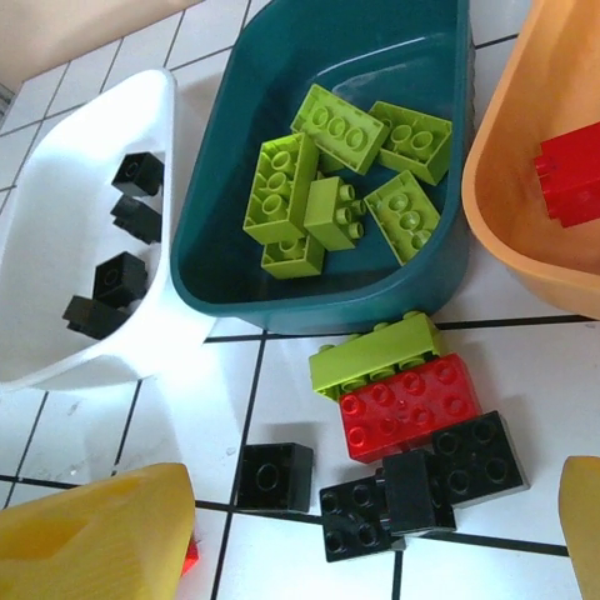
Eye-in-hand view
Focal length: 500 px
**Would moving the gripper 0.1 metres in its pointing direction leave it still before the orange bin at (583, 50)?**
Yep

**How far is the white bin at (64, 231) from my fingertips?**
42.0 centimetres

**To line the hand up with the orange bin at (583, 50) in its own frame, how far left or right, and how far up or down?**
12.1 centimetres right / 7.8 centimetres up

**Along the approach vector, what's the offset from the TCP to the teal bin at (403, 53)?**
32.6 centimetres

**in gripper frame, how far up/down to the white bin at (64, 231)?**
5.7 centimetres down

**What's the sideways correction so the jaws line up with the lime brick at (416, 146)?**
2.9 centimetres right

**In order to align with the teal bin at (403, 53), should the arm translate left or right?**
Right

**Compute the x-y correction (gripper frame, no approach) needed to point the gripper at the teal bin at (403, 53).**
2.6 centimetres right / 7.7 centimetres up

